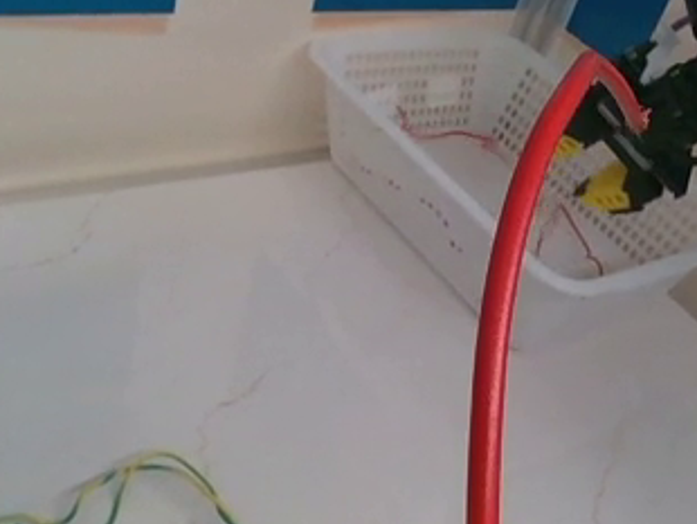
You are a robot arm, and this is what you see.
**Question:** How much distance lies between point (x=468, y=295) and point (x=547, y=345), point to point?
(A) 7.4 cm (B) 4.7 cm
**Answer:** A

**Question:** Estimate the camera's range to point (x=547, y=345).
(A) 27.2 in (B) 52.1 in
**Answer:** A

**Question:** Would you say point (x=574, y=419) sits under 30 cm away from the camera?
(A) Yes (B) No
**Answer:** B

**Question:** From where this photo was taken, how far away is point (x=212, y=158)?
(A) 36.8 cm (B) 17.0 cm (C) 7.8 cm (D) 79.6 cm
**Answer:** D

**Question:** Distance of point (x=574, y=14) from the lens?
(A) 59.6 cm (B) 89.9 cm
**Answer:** B

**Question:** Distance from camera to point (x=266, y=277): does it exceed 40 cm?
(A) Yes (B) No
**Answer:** A

